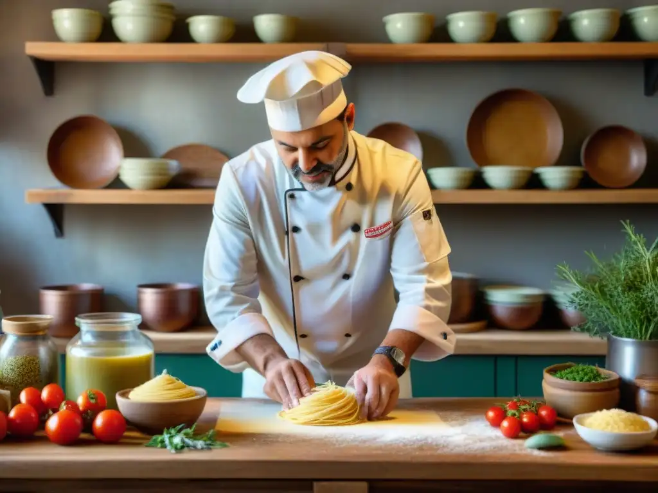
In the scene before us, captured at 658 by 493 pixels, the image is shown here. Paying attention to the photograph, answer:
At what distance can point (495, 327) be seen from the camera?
11.9 ft

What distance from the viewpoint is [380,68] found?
12.3ft

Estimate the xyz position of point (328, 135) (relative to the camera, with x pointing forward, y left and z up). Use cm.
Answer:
(206, 0, 29)

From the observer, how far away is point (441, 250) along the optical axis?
7.50 ft

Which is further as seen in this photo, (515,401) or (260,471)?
(515,401)

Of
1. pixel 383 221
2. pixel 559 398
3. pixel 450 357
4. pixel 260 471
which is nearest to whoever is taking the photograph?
pixel 260 471

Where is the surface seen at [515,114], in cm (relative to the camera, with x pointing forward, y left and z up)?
(379, -89, 63)

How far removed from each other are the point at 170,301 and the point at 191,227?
1.63ft

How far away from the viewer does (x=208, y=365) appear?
3422mm

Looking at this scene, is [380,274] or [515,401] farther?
[380,274]

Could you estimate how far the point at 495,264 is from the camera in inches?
152

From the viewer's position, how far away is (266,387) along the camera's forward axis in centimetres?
199

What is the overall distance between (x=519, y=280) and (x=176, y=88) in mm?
1902

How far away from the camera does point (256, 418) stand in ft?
6.25

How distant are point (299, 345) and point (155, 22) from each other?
1775 mm

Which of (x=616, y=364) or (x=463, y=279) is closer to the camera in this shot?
(x=616, y=364)

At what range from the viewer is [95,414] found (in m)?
1.74

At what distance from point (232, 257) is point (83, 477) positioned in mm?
848

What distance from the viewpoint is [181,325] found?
3.54 m

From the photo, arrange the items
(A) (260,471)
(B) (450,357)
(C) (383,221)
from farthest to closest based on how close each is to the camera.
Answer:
(B) (450,357), (C) (383,221), (A) (260,471)

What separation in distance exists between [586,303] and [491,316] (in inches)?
63.1

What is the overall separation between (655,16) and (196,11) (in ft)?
6.84

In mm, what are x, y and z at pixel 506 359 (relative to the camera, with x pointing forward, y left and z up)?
(3412, -766, -489)
